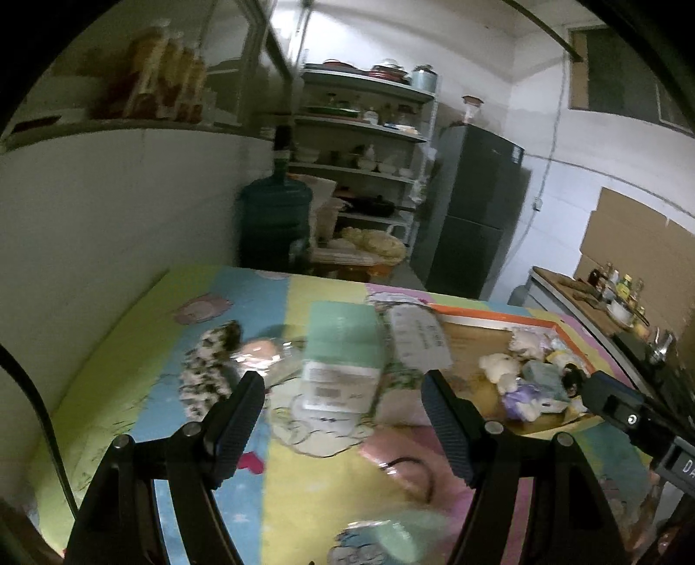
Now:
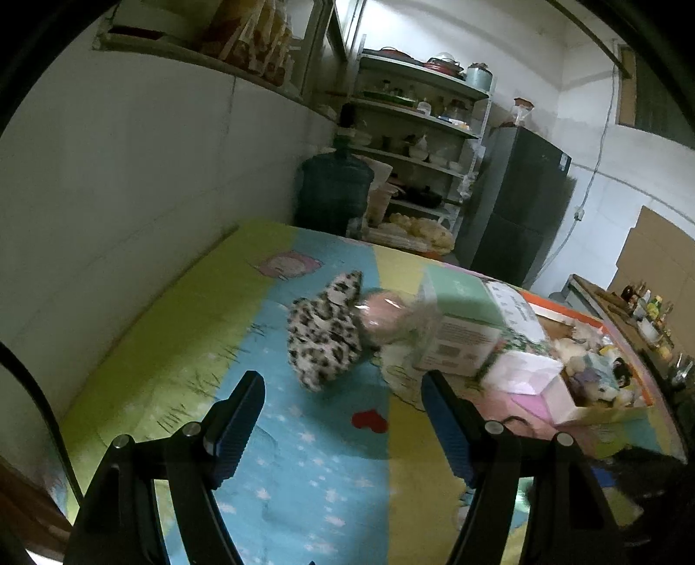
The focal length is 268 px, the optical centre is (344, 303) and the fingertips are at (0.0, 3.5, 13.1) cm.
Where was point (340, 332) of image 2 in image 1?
[212, 383]
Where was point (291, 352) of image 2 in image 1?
[181, 401]
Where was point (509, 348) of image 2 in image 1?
[393, 386]
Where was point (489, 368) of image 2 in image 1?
[379, 406]
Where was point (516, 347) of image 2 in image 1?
[402, 385]
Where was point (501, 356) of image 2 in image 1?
[387, 395]
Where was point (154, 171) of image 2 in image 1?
[73, 241]
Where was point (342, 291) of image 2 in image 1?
[208, 346]
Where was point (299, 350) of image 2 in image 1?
[185, 400]
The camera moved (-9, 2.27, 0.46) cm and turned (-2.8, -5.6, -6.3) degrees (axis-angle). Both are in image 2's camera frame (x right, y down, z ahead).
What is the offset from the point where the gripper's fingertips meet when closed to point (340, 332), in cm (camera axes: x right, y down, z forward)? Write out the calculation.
In image 1: (212, 383)
Lens distortion: too large to triangulate
Depth ~ 19.5 cm
Right of the camera = (x - centre x) * depth / focal length = (340 - 344) * 19.5 / 268 = -0.3 cm
Down from the camera = (y - centre y) * depth / focal length = (332 - 303) * 19.5 / 268 = 2.1 cm
Offset = (right, down, depth) - fingertips = (-0.3, 2.1, 19.5) - (0.0, 3.5, 13.1) = (-0.3, -1.4, 6.4) cm
Between the fingers? no
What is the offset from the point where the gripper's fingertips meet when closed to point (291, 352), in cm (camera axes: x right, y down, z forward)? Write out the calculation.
In image 1: (181, 401)
Lens distortion: too large to triangulate
Depth ~ 20.6 cm
Right of the camera ~ -4.2 cm
Down from the camera ~ 3.9 cm
Offset = (right, down, depth) - fingertips = (-4.2, 3.9, 20.6) - (0.0, 3.5, 13.1) = (-4.2, 0.4, 7.5) cm
Between the fingers? no
